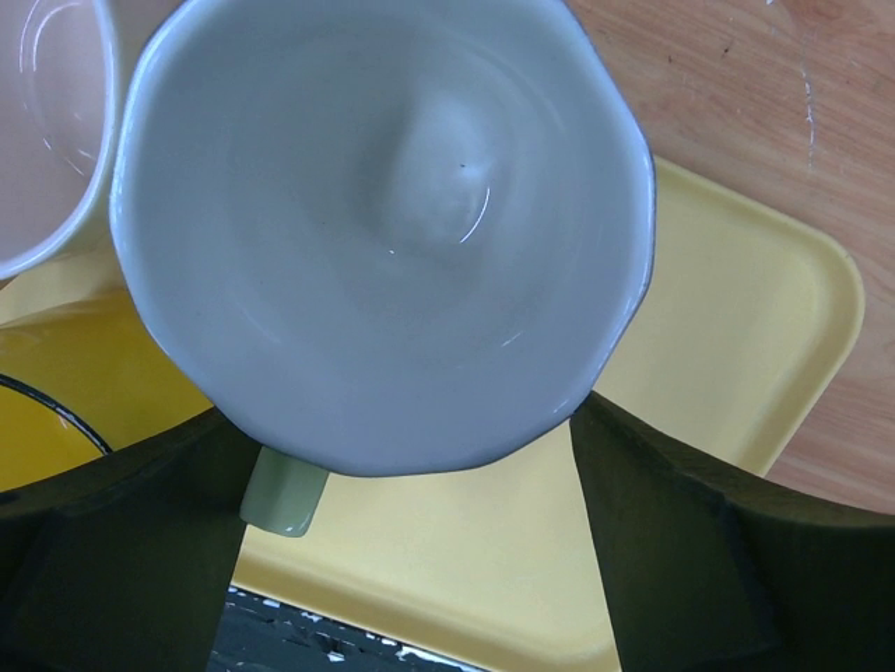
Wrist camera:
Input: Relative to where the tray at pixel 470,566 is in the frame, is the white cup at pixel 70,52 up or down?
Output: up
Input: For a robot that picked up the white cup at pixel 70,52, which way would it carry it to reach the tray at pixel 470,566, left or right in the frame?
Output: right
